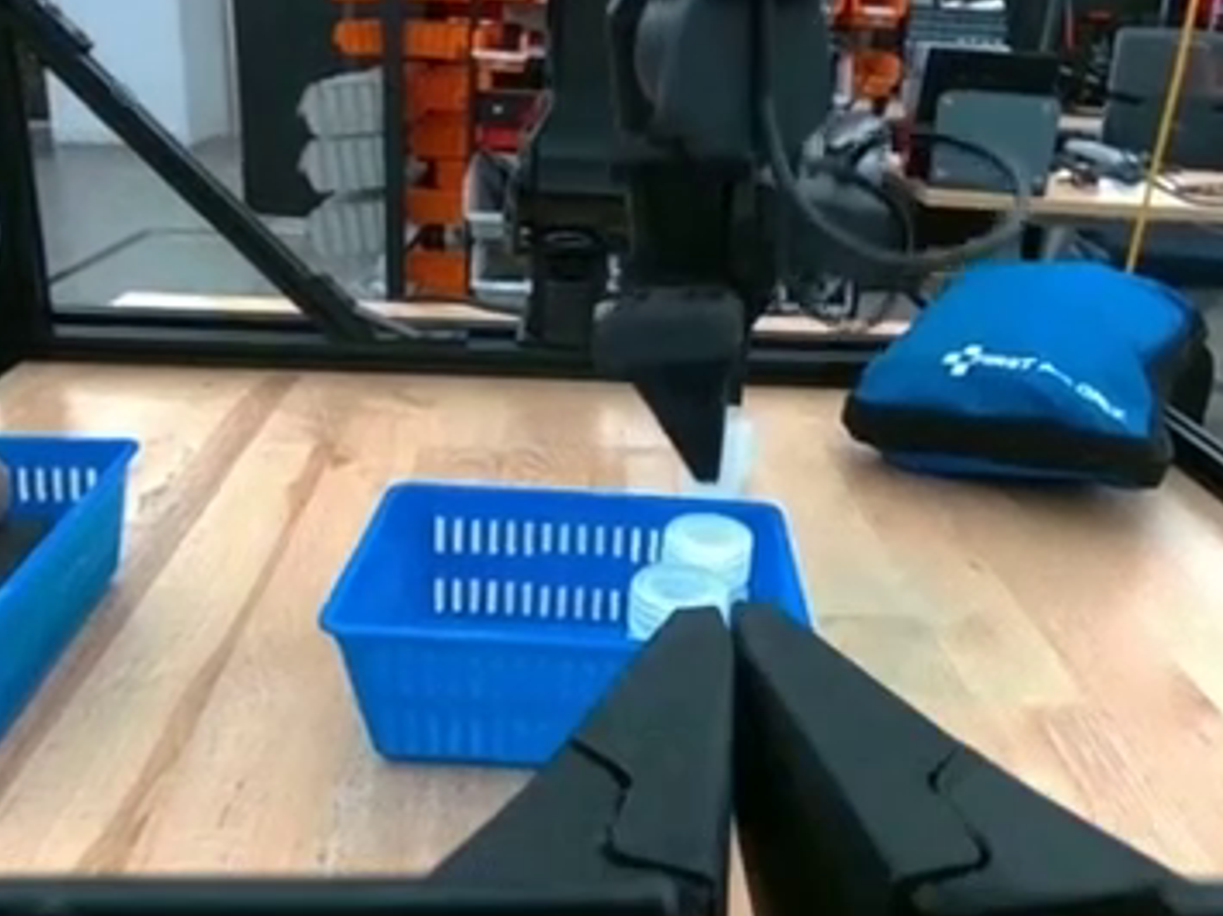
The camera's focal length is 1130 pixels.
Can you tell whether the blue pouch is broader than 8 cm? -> Yes
